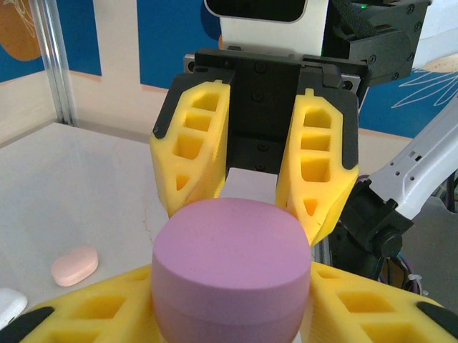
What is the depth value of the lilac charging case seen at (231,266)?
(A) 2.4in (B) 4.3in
(A) 2.4in
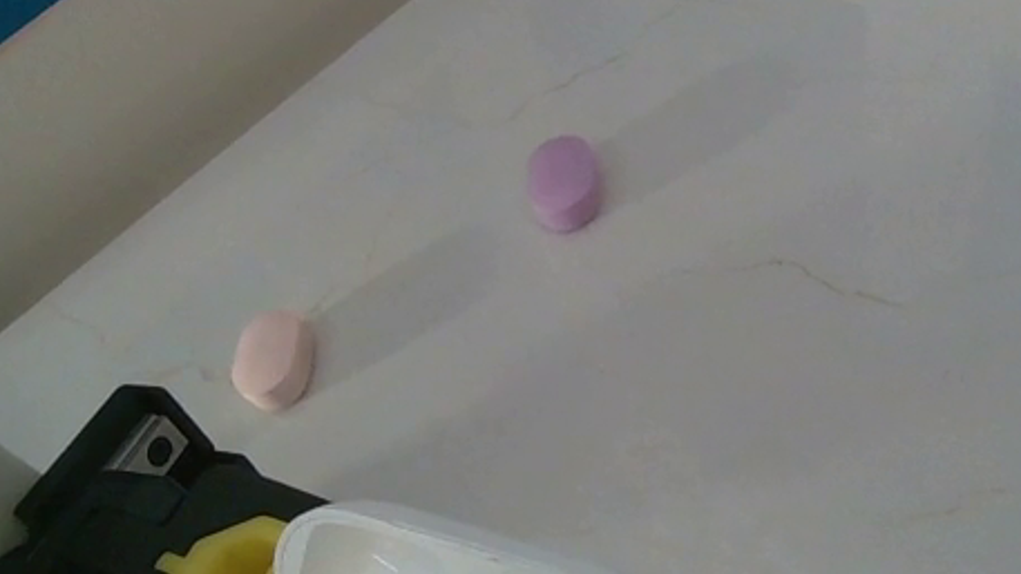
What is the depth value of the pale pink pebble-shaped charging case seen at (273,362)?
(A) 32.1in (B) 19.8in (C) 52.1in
(B) 19.8in
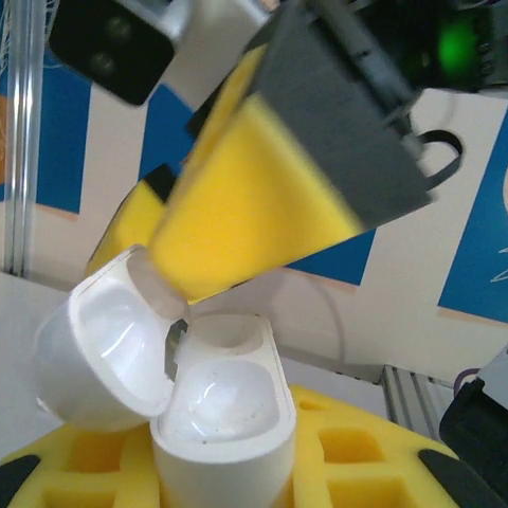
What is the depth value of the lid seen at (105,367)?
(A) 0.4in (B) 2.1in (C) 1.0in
(B) 2.1in
